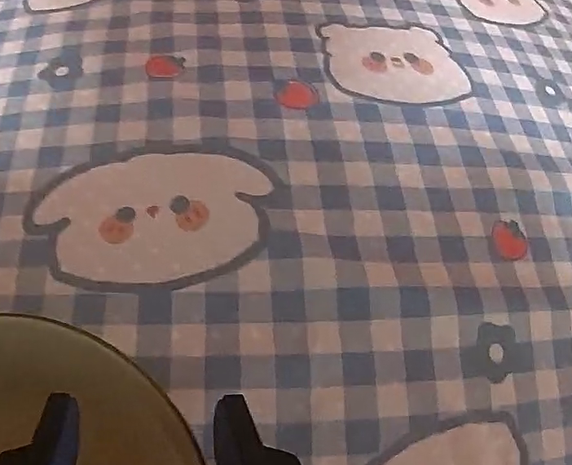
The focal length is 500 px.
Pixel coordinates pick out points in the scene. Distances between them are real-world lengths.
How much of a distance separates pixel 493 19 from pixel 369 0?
109 millimetres

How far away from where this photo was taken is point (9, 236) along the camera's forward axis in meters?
0.217

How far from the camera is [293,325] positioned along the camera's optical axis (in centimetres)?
21.5

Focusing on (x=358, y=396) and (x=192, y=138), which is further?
(x=192, y=138)

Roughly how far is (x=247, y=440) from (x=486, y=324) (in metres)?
0.172

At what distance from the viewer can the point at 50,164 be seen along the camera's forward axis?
24.1cm

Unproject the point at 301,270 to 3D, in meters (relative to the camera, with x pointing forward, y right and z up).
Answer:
(0.229, 0.007, -0.017)

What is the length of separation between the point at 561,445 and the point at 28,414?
0.235 m

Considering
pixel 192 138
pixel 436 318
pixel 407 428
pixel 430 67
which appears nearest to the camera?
pixel 407 428

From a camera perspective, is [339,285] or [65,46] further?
[65,46]

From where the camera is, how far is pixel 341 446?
7.59 inches

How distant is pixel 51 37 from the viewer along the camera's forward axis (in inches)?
11.49

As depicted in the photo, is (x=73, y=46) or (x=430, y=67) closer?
(x=73, y=46)

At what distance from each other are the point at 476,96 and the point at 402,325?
0.563 feet

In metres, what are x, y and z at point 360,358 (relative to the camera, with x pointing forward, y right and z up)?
(0.212, 0.034, -0.053)

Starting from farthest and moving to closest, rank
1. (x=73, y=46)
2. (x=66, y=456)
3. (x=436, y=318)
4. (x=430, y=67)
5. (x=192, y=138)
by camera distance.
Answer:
(x=430, y=67)
(x=73, y=46)
(x=192, y=138)
(x=436, y=318)
(x=66, y=456)

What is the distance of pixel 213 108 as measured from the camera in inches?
10.64

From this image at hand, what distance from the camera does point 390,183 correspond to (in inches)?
10.25

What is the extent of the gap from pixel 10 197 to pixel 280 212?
5.42 inches

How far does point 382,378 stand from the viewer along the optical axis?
0.210 m

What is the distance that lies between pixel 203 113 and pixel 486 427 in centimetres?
21.3

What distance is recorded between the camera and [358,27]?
32.5 centimetres

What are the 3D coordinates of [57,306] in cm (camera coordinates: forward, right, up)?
(20.4, -10.1, -3.2)
